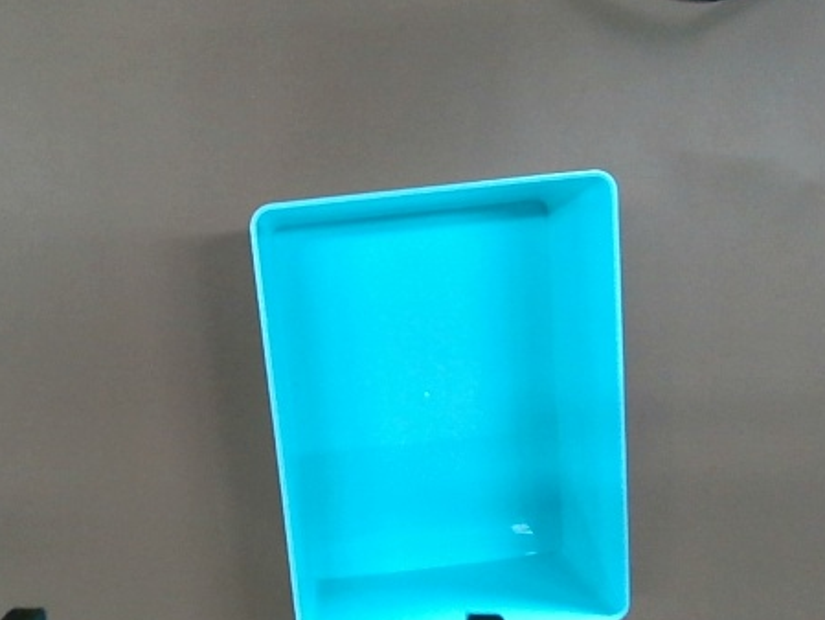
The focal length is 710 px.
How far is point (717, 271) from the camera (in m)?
0.576
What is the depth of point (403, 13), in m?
0.538
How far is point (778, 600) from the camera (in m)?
0.624
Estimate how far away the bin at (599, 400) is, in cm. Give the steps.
Real size ≈ 26.2 cm
Opposite edges: (274, 433), (625, 396)
Size in pixels = √((625 − 274)² + (433 − 396)²) = 353 px
Distance from the camera = focal length × real size / size in pixels = 710 × 26.2 / 353 = 52.7 cm
